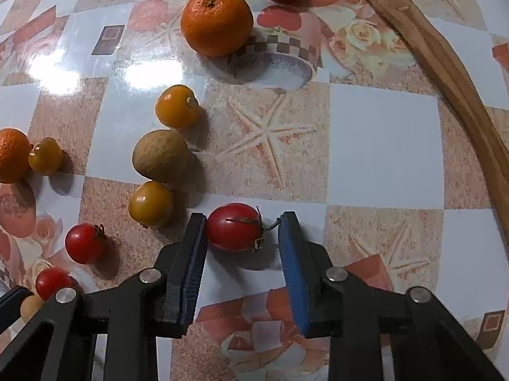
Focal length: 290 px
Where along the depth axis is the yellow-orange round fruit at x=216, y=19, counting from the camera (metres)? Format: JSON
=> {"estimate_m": 0.129}
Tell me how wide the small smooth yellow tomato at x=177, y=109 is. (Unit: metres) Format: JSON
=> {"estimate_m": 0.021}
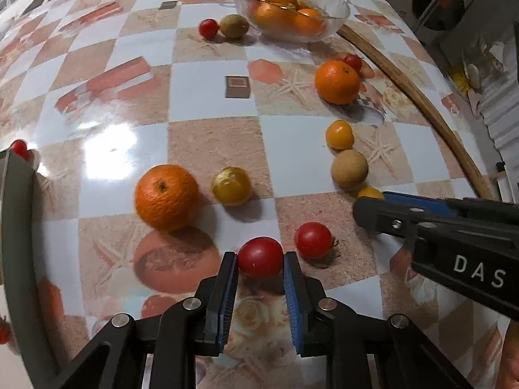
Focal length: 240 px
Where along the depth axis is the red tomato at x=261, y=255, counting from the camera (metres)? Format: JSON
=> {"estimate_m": 0.115}
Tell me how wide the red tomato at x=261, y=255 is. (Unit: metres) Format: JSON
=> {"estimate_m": 0.023}
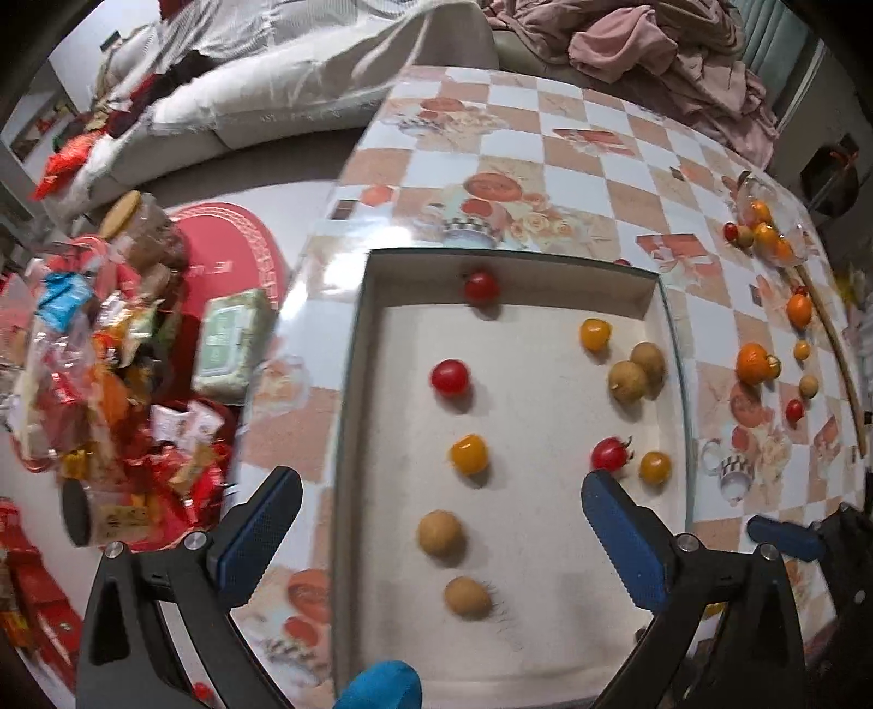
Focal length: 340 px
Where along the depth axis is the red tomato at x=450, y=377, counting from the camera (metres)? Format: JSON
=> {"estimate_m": 0.194}
